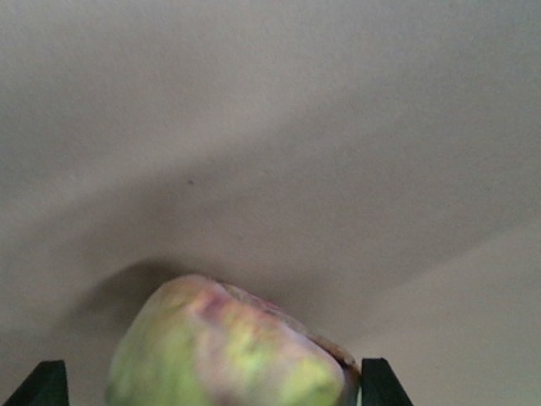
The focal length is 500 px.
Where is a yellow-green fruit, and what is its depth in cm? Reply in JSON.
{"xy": [230, 400], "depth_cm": 12.9}
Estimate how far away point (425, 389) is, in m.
0.23
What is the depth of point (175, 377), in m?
0.13
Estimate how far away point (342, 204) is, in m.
0.18
